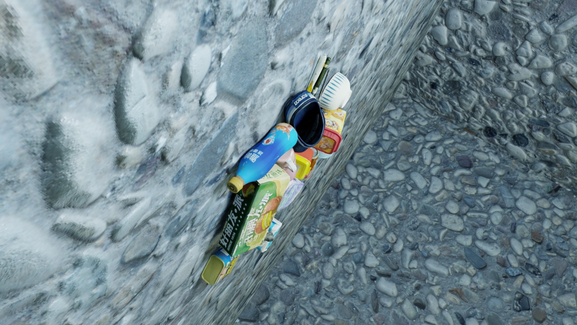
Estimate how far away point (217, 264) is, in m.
1.177
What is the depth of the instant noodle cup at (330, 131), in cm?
132.0
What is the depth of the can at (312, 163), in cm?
150.9
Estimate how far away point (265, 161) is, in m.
0.884
